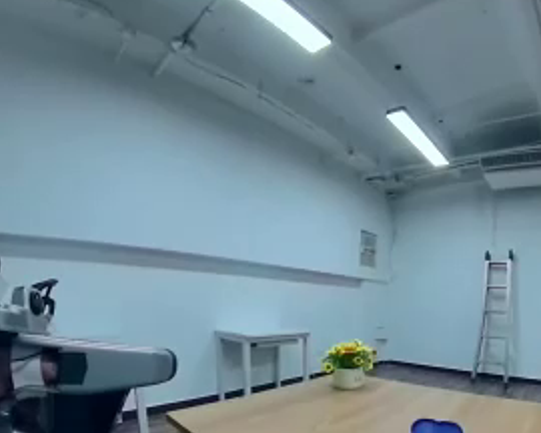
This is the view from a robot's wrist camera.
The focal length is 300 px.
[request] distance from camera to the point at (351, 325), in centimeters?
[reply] 405.3
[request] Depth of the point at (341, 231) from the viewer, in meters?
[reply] 4.148
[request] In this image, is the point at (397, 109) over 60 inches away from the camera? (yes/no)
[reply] yes
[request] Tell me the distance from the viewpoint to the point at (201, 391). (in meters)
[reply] 2.704
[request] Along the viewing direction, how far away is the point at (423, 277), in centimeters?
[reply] 425.9
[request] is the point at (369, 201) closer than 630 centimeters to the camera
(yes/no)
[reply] yes
